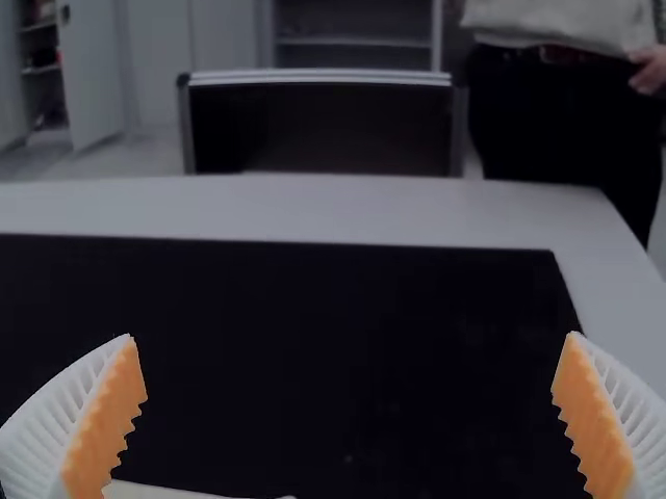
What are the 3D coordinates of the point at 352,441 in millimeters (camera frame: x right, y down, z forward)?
(10, 158, 481)

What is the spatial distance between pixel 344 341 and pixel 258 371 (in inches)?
3.89

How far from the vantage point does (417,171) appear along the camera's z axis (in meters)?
1.545

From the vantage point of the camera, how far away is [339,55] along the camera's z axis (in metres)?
3.503

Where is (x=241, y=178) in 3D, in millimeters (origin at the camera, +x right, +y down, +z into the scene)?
(-177, -148, 1019)

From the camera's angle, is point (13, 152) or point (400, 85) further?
point (13, 152)

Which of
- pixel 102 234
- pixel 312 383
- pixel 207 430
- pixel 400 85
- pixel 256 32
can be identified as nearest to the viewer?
pixel 207 430

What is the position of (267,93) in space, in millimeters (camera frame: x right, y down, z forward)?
(-195, -449, 1481)

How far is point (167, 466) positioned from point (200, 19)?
324.9 cm

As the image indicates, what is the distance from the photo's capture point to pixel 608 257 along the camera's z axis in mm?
763

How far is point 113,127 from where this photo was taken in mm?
3488

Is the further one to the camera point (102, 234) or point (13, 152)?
point (13, 152)

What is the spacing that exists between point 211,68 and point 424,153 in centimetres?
226.6

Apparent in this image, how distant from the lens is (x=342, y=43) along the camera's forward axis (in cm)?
343.2

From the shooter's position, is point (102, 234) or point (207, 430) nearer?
point (207, 430)

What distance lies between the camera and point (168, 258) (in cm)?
75.2

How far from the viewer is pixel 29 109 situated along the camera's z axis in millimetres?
3685

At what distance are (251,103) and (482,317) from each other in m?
1.077

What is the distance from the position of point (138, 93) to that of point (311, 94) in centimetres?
247.3

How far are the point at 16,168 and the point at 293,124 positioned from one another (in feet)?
9.009

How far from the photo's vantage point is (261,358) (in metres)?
0.578

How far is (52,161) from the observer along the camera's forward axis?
3314 millimetres

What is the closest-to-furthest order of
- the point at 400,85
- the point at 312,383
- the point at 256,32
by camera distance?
1. the point at 312,383
2. the point at 400,85
3. the point at 256,32
